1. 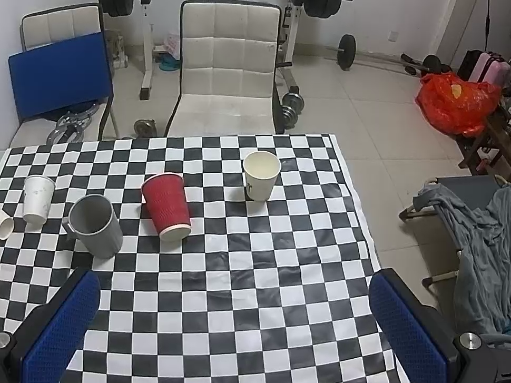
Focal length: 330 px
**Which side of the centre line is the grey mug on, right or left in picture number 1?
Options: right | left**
left

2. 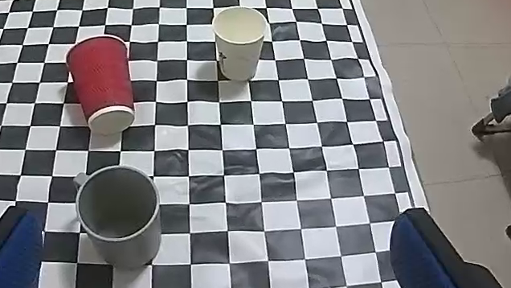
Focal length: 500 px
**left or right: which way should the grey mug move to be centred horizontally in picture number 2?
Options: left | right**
right

